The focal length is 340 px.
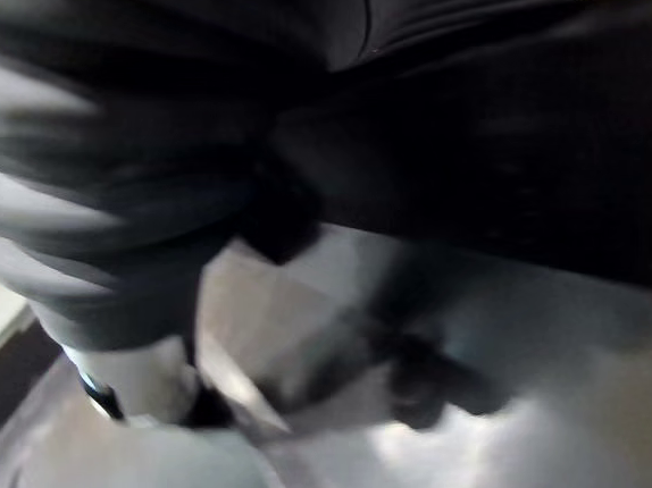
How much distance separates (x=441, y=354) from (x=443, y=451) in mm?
28

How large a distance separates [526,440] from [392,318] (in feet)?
0.26

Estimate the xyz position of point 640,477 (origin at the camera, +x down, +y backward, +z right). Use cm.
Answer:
(3.3, -4.7, 4.5)

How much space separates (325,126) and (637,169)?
5.0 cm

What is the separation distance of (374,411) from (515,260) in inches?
2.98

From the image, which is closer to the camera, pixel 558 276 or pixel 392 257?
pixel 558 276

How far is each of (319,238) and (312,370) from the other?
5.7 cm

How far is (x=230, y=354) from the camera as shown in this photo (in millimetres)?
114

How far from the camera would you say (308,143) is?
7.4cm

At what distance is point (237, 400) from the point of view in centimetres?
10.9

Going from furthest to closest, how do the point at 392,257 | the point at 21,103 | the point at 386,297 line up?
the point at 386,297 → the point at 392,257 → the point at 21,103

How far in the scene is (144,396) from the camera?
7.6cm

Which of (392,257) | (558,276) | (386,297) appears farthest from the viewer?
(386,297)

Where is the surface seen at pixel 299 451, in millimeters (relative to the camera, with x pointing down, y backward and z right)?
(69, -111, -9)

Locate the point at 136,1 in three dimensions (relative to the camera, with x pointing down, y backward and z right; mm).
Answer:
(-23, -34, -18)

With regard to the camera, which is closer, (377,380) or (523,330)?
(523,330)

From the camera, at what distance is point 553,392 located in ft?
0.31

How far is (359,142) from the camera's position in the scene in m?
0.07

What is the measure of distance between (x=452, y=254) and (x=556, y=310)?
2.3 centimetres

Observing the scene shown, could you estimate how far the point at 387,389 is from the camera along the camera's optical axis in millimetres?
119

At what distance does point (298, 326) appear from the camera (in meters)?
0.12

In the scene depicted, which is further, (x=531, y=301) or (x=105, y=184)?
(x=531, y=301)

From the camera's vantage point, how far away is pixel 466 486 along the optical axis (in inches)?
3.48
